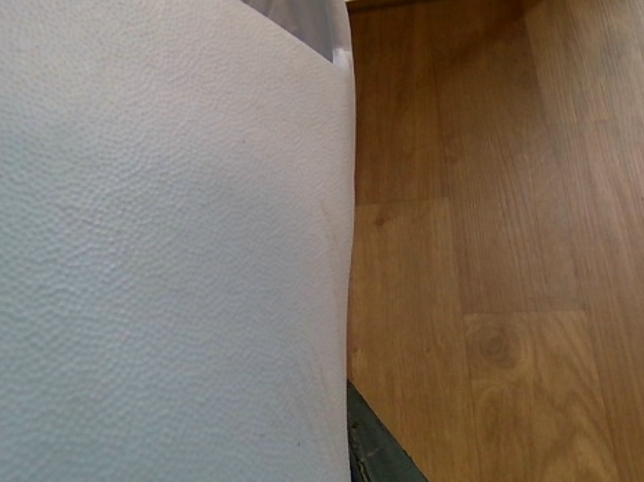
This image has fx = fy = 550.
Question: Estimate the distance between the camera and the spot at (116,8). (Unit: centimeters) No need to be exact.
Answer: ~6 cm

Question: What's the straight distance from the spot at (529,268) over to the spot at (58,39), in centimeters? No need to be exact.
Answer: ~51 cm

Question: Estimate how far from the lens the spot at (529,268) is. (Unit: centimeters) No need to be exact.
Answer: ~52 cm

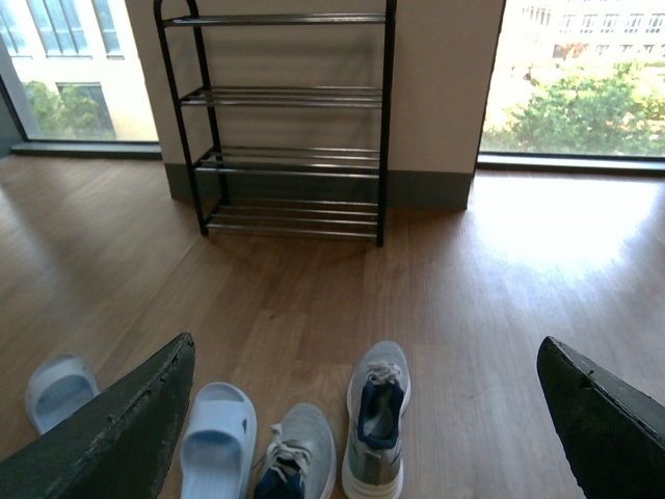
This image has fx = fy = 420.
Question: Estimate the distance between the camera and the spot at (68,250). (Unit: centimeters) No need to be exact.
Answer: ~113 cm

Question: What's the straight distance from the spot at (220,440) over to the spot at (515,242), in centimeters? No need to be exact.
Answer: ~90 cm

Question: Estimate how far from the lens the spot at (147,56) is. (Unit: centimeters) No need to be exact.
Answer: ~113 cm

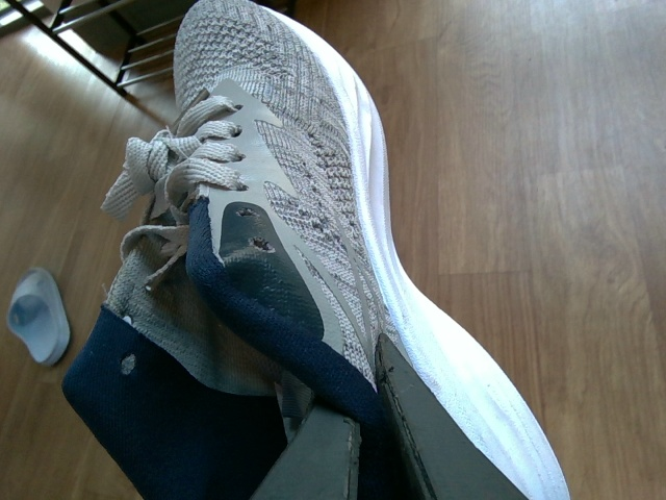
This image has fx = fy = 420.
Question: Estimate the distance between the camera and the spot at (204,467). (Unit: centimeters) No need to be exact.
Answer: ~11 cm

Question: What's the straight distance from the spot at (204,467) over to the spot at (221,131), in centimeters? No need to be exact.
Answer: ~9 cm

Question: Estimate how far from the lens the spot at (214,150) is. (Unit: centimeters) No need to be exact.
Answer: ~11 cm

